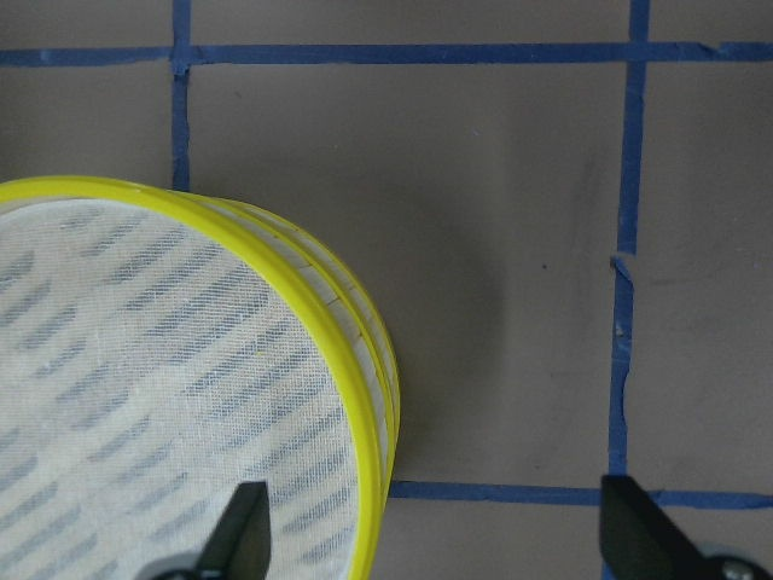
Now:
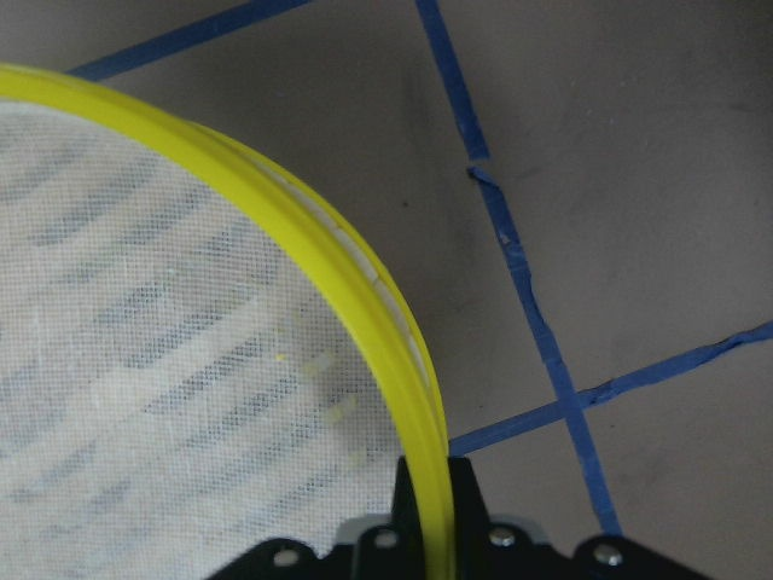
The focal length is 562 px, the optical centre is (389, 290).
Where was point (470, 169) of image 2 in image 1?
[613, 259]
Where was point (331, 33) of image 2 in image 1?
[541, 96]
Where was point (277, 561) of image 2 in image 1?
on the gripper
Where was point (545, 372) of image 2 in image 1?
[606, 460]
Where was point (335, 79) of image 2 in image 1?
[528, 136]
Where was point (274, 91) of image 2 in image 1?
[471, 127]
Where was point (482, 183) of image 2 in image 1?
[619, 274]
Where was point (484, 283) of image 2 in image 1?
[585, 361]
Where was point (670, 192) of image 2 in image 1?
out of view
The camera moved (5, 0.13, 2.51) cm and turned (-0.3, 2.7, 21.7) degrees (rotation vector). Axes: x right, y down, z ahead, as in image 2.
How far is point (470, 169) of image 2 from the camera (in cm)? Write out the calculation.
Match in image 1: (613, 259)
Lens distortion: small
With the camera's turn undone = (613, 259) rotated by (0.3, -2.7, -21.7) degrees = (556, 182)
Shift in x = 556 - 470 = 86 px
Pixels from centre = 556 - 389 = 167 px
Depth = (focal length * move right - pixels from centre * move ahead) / shift = (562 * 5 - 167 * 2.51) / 86 = (2810 - 419.17) / 86 = 2390.83 / 86 = 27.8 cm
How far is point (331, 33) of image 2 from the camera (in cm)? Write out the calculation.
Match in image 1: (541, 96)
Lens distortion: small
With the camera's turn undone = (541, 96) rotated by (0.3, -2.7, -21.7) degrees = (432, 57)
Shift in x = 432 - 331 = 101 px
Pixels from centre = 432 - 389 = 43 px
Depth = (focal length * move right - pixels from centre * move ahead) / shift = (562 * 5 - 43 * 2.51) / 101 = (2810 - 107.93) / 101 = 2702.07 / 101 = 26.8 cm
